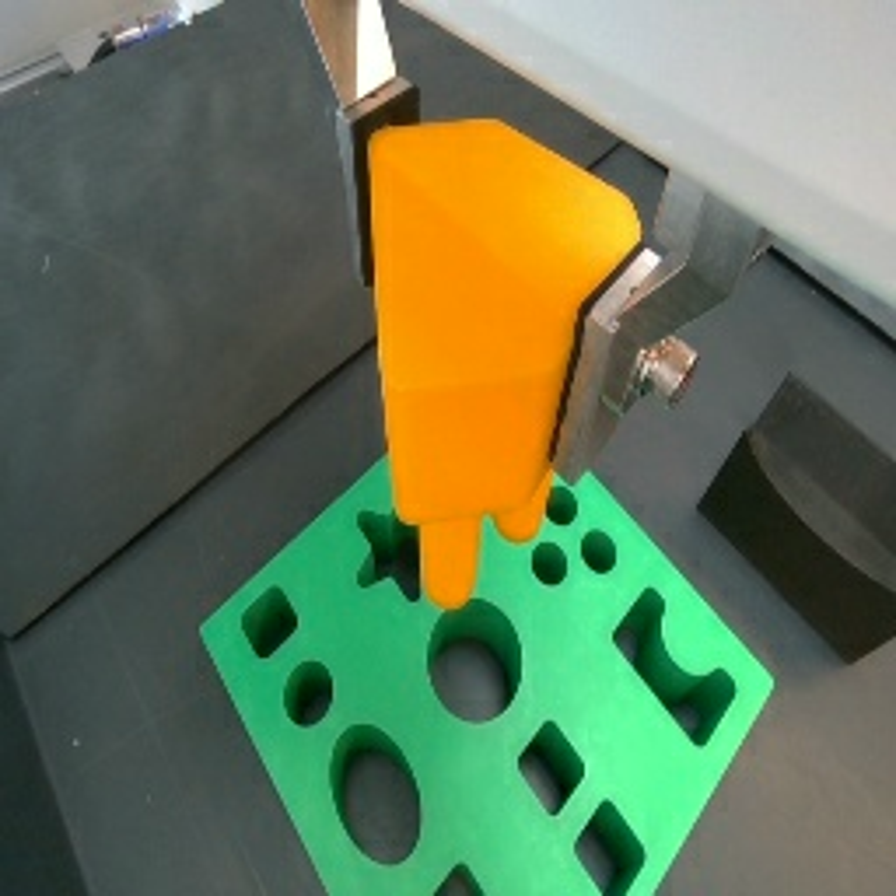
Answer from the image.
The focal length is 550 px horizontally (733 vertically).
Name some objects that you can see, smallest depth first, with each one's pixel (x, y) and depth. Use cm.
- green shape sorter board: [631, 698]; 29.3 cm
- black curved block: [803, 495]; 39.9 cm

